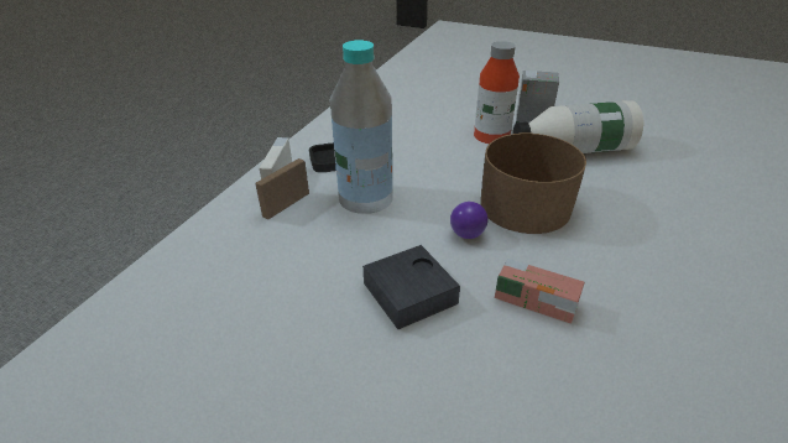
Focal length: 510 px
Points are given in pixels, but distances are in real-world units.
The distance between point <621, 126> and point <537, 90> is 118 millimeters.
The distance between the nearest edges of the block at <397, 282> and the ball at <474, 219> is 49 millimeters.
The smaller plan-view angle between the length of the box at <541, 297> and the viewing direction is 62 deg.
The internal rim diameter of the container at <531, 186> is 103 millimeters.
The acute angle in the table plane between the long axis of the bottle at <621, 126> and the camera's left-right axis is 9 deg.
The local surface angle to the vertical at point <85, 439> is 90 deg.
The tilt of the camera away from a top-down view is 53 deg.
